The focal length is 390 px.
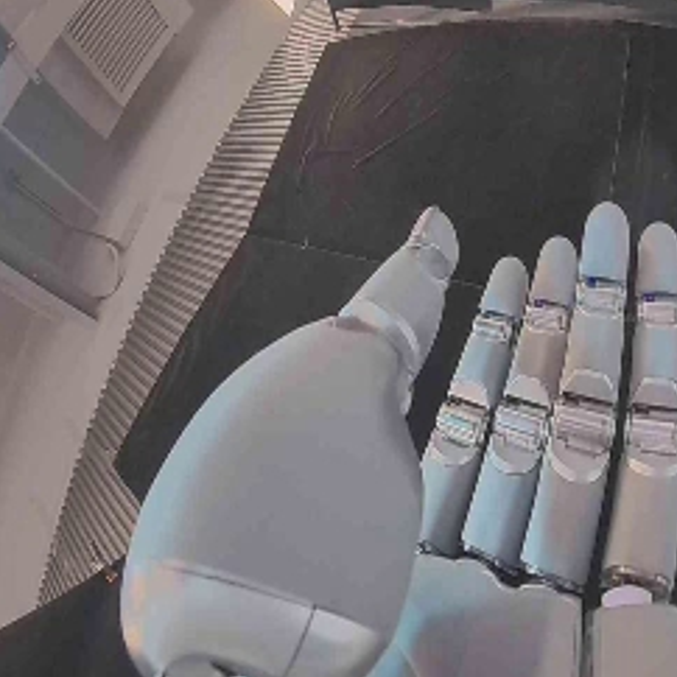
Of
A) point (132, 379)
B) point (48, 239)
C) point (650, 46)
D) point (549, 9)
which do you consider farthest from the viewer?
point (48, 239)

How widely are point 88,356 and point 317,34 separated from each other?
1.556m

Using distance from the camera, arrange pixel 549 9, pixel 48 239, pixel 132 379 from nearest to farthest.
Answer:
pixel 549 9 < pixel 132 379 < pixel 48 239

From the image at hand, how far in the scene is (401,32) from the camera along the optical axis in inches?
45.15

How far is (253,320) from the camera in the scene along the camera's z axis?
3.311 feet

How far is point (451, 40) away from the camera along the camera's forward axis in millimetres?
1016

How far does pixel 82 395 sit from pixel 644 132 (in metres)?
2.083

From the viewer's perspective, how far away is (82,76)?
149.2cm

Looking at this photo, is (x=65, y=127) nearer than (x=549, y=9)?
No

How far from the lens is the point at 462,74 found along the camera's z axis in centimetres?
94.1

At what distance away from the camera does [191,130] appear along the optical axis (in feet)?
5.718

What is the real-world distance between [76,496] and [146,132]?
1.474 meters

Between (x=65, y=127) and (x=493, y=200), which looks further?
(x=65, y=127)

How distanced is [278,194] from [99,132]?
1.285m

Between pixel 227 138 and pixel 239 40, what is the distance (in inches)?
29.37

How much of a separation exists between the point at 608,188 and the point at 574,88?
0.281 meters

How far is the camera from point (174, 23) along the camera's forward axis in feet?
5.759

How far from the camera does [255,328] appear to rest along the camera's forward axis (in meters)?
0.993

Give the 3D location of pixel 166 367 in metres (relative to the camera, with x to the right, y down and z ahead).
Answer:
(-0.541, 0.073, 1.124)

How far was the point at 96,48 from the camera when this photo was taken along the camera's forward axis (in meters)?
1.478

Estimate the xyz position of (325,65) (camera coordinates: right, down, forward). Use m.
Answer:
(-0.063, -0.831, 1.299)

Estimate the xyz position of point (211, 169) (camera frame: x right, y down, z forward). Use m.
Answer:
(-0.560, -0.582, 1.533)
